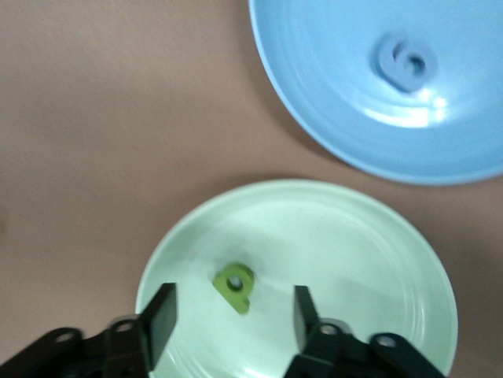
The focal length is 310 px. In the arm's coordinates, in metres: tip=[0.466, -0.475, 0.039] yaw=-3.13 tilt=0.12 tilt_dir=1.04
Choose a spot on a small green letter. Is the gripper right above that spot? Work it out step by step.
Small green letter: at (236, 287)
Where the gripper would land: (240, 279)
Gap right in the picture: about -0.003 m
Gap up in the picture: about -0.007 m
Picture right, in the arm's axes = (cos(yaw), sin(yaw)) = (cos(-3.13), sin(-3.13)) = (-1.000, -0.012)
Picture up, in the arm's axes = (-sin(yaw), cos(yaw)) = (0.012, -1.000)
Move = gap right * picture right + gap up * picture up = -0.003 * (-1.000, -0.012) + (-0.007) * (0.012, -1.000) = (0.003, 0.007) m
Target = tip + move = (0.466, -0.475) + (0.003, 0.007) = (0.469, -0.468) m
Length of the move = sqrt(0.003^2 + 0.007^2) = 0.008 m
Lined up (within 0.02 m)? 0.008 < 0.02, so yes
